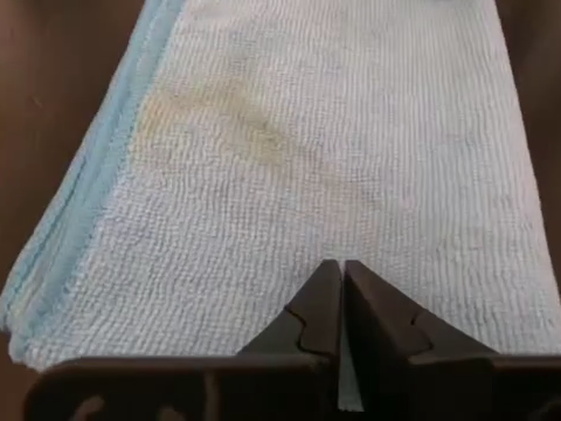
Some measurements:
In the real scene, the spot at pixel (438, 292) and the spot at pixel (191, 206) are separated by 3.2 in, point to point.
The 3D distance between the spot at pixel (358, 18) and the spot at pixel (463, 242) comes to 4.1 in.
From the viewpoint of this photo, the spot at pixel (191, 206) is 4.8 in away.
The spot at pixel (438, 292) is at a depth of 4.2 in.
